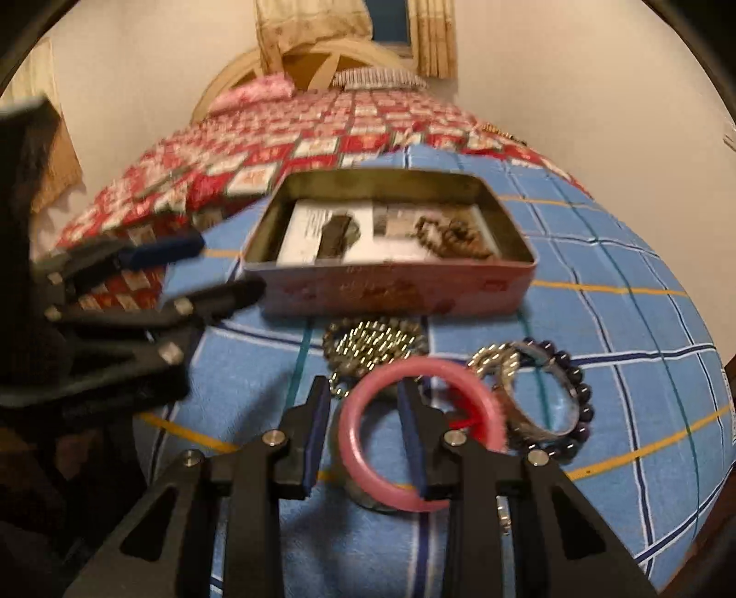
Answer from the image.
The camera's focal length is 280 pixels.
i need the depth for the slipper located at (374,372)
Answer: There isn't a slipper in this view.
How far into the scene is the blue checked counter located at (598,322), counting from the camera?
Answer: Approximately 17.0cm.
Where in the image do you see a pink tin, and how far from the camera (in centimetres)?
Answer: (391,290), 17.0cm
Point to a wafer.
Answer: I don't see any wafer in this image.
